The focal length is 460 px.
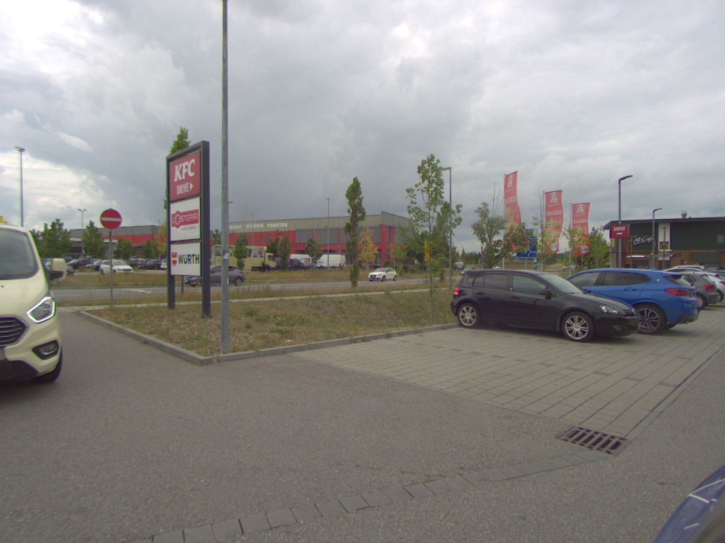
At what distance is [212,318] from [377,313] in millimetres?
9305

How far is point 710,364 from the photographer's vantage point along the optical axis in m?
7.57

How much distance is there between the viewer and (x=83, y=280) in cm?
3353

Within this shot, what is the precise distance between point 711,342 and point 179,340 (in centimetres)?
1060

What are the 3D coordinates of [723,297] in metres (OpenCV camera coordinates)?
(14.06, 0.97, 19.00)

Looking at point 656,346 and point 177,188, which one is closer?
point 656,346

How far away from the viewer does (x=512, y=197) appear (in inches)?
960

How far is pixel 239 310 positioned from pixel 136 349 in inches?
214

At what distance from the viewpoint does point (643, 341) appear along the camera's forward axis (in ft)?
32.0

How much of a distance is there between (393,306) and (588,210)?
23087mm

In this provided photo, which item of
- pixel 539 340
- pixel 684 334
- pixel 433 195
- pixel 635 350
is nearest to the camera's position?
pixel 635 350

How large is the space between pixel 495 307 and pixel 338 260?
205 ft

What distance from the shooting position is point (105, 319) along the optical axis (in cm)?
1056

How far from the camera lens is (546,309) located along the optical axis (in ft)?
34.2

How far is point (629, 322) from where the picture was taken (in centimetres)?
965

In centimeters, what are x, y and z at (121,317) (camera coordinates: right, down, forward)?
(-607, 112, 1125)

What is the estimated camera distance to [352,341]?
894 cm

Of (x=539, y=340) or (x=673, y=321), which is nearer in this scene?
(x=539, y=340)

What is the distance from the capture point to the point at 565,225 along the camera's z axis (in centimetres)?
3030

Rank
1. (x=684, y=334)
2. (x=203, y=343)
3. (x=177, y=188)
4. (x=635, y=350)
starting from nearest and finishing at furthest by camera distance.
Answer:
(x=203, y=343) < (x=635, y=350) < (x=684, y=334) < (x=177, y=188)

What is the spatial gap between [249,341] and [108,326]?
3974mm

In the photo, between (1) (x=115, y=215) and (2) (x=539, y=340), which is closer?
(2) (x=539, y=340)

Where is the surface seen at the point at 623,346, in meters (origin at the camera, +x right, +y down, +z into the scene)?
(4.96, 1.38, 9.17)
